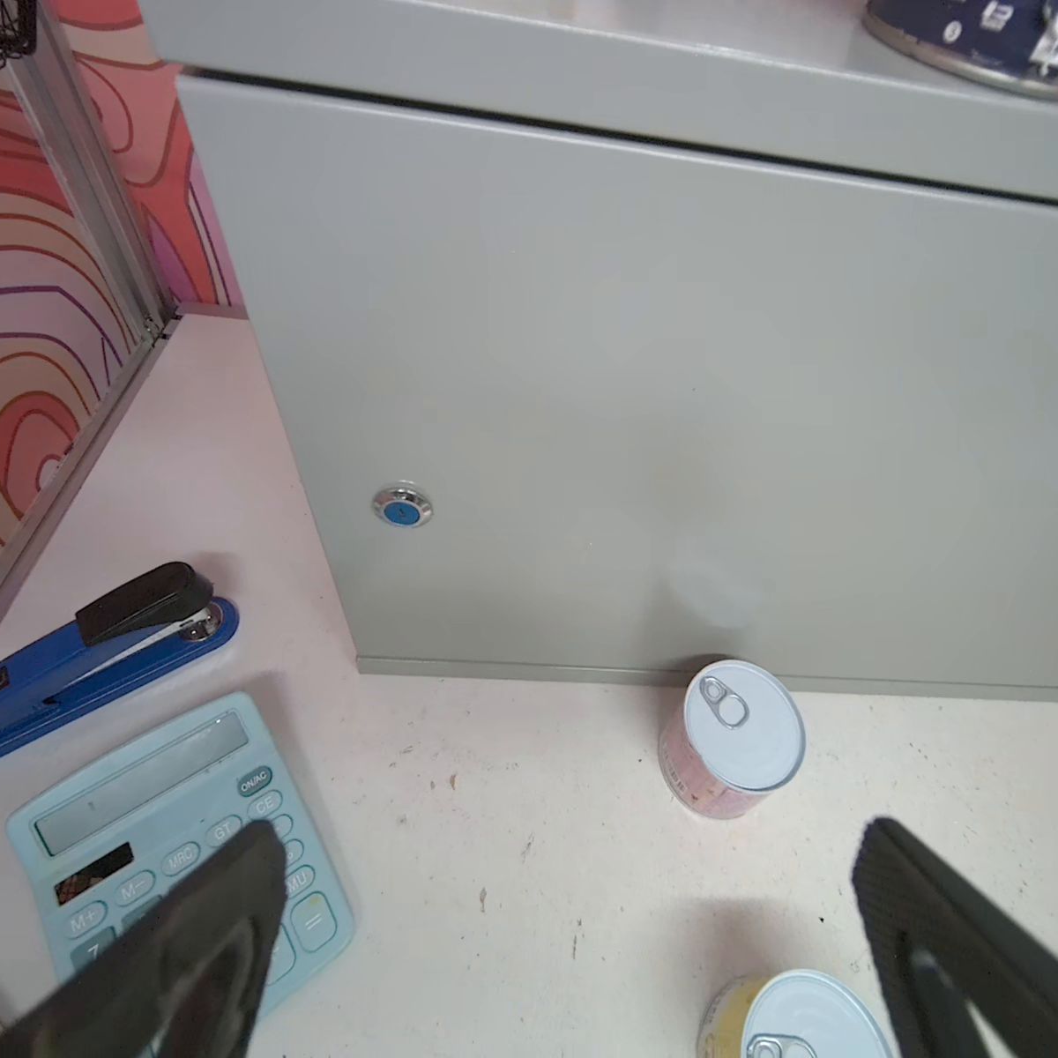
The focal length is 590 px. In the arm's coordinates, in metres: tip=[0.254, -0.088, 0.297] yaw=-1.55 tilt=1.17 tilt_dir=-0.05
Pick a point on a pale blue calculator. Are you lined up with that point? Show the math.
Pale blue calculator: at (115, 835)
Going straight down, the gripper lands at: (474, 997)
Offset right in the image ≈ -0.192 m
Offset up in the image ≈ 0.061 m
Image right, in the arm's axes = (cos(yaw), sin(yaw)) = (cos(-1.55), sin(-1.55)) = (0.021, -1.000)
Image up, in the arm's axes = (-sin(yaw), cos(yaw)) = (1.000, 0.021)
Move = offset right · image right + offset up · image up = -0.192 · (0.021, -1.000) + 0.061 · (1.000, 0.021) = (0.057, 0.193) m
Target = tip + move = (0.254, -0.088) + (0.057, 0.193) = (0.311, 0.105) m
Length of the move = √(0.057² + 0.193²) = 0.201 m
Lined up (within 0.02 m)? 0.201 ≥ 0.02, so no
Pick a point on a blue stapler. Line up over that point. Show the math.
Blue stapler: at (155, 622)
Going straight down, the gripper lands at: (474, 997)
Offset right in the image ≈ -0.210 m
Offset up in the image ≈ 0.166 m
Image right, in the arm's axes = (cos(yaw), sin(yaw)) = (cos(-1.55), sin(-1.55)) = (0.021, -1.000)
Image up, in the arm's axes = (-sin(yaw), cos(yaw)) = (1.000, 0.021)
Move = offset right · image right + offset up · image up = -0.210 · (0.021, -1.000) + 0.166 · (1.000, 0.021) = (0.162, 0.213) m
Target = tip + move = (0.254, -0.088) + (0.162, 0.213) = (0.416, 0.125) m
Length of the move = √(0.162² + 0.213²) = 0.268 m
Lined up before the move (within 0.02 m)? 0.268 ≥ 0.02, so no
